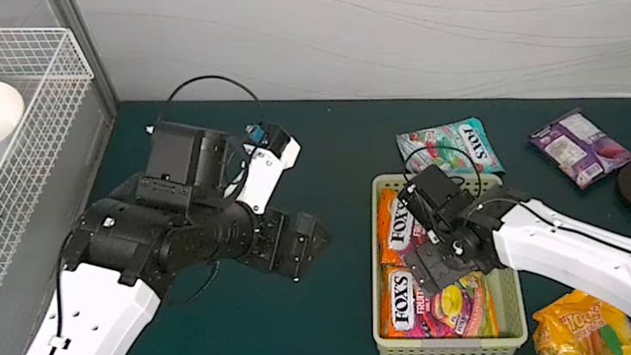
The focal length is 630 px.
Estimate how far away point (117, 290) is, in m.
0.462
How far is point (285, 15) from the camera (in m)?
1.125
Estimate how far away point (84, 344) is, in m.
0.440
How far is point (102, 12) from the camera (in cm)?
111.3
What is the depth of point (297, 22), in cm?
112.9
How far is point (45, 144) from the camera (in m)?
0.714
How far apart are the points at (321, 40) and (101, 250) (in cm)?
75.6
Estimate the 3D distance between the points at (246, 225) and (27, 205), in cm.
25.4
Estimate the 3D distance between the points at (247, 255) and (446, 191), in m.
0.243
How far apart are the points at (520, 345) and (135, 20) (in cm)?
83.7
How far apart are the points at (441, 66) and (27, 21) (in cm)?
70.3
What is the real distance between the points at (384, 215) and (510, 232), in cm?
38.7
